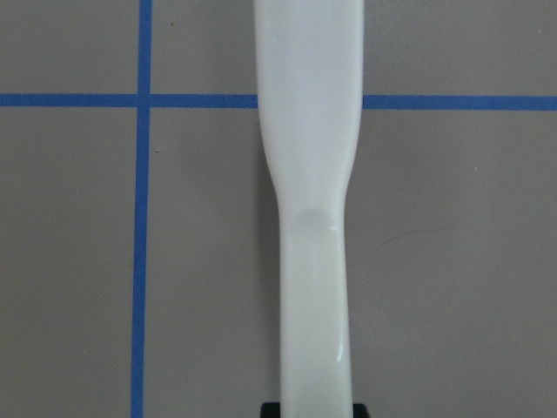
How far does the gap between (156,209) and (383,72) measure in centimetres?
19.5

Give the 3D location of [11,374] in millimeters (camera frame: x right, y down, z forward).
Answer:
(-215, 134, 320)

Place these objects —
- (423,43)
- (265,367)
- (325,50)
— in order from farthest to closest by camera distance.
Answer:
(265,367), (423,43), (325,50)

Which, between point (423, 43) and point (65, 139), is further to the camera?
point (65, 139)

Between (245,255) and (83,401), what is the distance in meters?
0.17

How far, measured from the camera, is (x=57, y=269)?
12.34 inches

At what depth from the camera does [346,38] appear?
15.0 cm

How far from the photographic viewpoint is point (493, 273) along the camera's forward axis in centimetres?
28.7

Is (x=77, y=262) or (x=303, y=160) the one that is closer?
(x=303, y=160)

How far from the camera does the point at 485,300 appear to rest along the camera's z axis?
0.945 feet

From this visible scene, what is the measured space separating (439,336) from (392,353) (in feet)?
0.12

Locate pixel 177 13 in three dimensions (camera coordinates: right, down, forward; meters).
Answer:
(-0.075, -0.144, 0.297)

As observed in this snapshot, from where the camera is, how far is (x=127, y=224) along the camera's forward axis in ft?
1.01

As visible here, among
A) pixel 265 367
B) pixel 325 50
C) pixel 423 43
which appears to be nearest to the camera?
pixel 325 50

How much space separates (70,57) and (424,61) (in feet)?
0.86

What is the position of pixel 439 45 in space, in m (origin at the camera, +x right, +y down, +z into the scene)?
(0.112, -0.114, 0.282)

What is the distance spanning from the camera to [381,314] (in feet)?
0.97

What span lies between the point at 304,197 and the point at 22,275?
0.905ft

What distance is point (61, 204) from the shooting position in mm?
311

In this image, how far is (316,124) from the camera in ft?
0.48

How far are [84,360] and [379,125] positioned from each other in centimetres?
28.8

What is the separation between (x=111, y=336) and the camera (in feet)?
1.02
